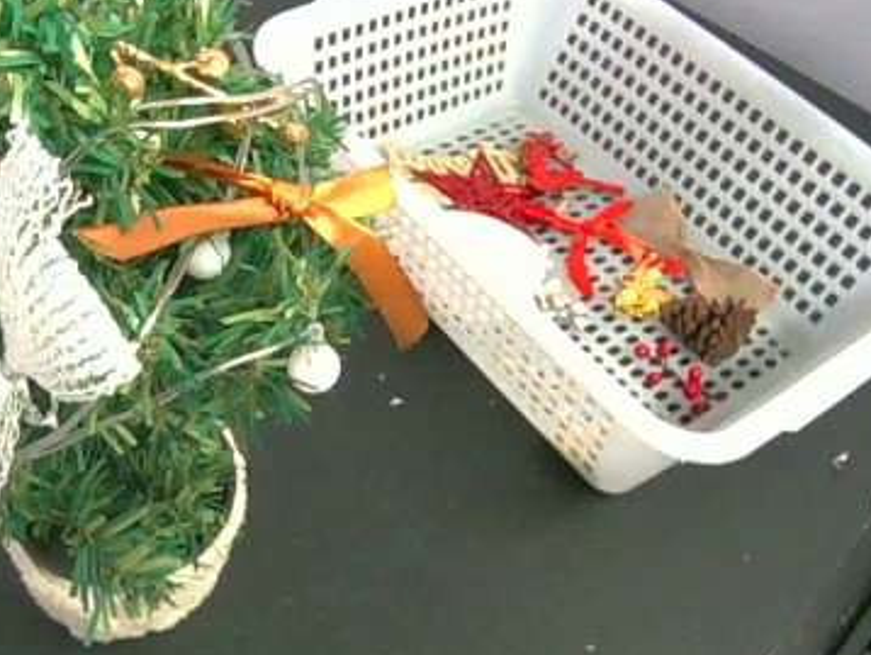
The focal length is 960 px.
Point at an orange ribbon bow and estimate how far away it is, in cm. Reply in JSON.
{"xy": [329, 205], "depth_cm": 26.9}
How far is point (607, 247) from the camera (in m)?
0.605
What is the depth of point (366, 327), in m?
0.550
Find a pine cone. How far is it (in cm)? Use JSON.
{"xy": [714, 327], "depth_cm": 53.4}
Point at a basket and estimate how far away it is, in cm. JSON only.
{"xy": [497, 45], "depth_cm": 64.6}
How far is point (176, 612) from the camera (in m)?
0.424
